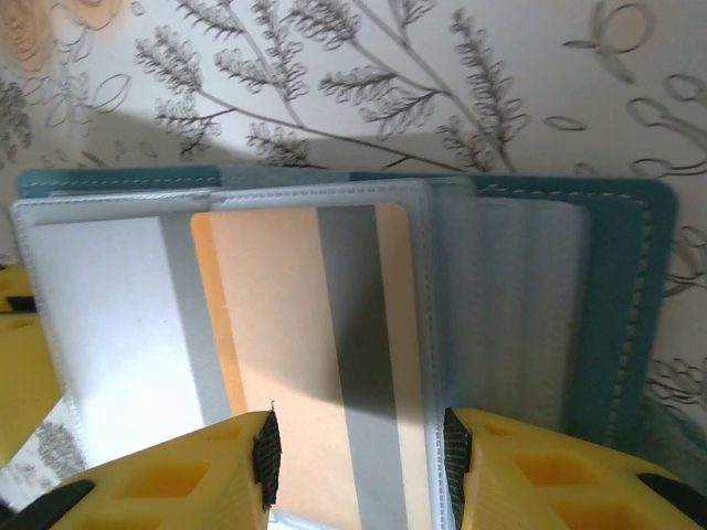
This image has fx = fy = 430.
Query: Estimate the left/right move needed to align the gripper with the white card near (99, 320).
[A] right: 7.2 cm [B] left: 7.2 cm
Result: B
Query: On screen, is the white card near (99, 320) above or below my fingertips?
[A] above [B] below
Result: A
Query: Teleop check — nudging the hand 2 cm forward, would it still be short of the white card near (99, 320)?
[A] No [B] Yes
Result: B
